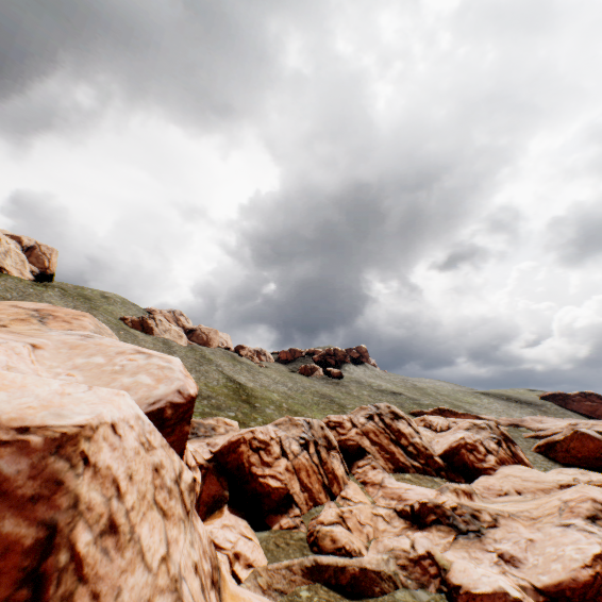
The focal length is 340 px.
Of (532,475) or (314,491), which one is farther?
(532,475)

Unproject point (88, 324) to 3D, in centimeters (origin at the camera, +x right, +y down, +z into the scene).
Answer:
(-1254, 149, 1999)

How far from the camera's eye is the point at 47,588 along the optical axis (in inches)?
225

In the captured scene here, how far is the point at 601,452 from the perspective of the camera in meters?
50.5

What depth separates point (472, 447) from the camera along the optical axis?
4561 centimetres

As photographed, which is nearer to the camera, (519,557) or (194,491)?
(194,491)

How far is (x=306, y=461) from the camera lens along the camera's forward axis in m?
33.8

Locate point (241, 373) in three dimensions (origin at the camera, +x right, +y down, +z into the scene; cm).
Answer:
(-1340, 1681, 7675)

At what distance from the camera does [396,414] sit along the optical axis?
50527 mm

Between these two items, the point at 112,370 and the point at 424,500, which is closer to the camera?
the point at 112,370

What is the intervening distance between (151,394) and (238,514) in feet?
65.6

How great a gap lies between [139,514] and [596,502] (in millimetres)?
34455

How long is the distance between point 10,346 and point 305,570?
22.6m

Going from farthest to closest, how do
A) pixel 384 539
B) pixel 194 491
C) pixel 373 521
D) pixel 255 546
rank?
pixel 373 521
pixel 384 539
pixel 255 546
pixel 194 491

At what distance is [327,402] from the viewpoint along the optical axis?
70817 mm

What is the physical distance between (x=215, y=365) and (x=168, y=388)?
64.7 m

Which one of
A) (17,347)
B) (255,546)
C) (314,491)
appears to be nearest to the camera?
(17,347)

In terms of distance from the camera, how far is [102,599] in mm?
6267

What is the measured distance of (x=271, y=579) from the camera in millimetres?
21792

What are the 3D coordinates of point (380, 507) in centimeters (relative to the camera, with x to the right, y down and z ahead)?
(747, 1968, 3194)

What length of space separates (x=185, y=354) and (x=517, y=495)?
2583 inches

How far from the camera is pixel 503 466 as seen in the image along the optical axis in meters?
44.0

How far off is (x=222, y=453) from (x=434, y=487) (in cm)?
2492
